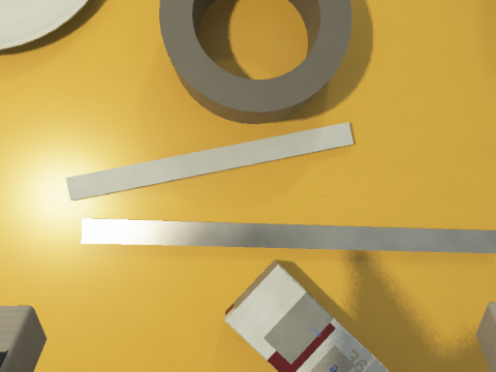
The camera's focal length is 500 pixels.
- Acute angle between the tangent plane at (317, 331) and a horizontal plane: 0 degrees
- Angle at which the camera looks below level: 87 degrees
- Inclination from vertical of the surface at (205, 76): 90 degrees
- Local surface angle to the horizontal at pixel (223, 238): 0 degrees
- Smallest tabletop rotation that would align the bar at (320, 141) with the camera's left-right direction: 12 degrees
